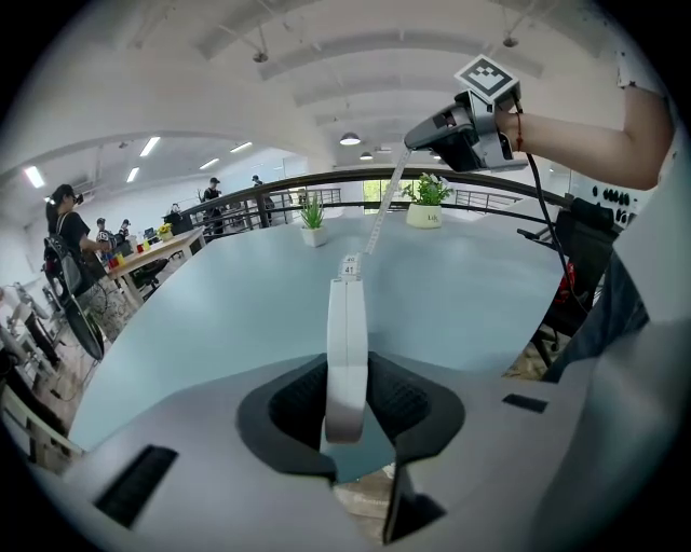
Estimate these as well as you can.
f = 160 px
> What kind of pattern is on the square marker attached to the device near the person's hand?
It has a black-and-white pattern of blocky squares.
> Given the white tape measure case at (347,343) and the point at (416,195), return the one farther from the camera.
the point at (416,195)
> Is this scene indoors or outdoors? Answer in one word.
Indoors
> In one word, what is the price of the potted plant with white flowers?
Unknown
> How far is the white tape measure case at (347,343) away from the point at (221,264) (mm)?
416 millimeters
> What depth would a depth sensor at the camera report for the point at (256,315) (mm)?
193 millimeters
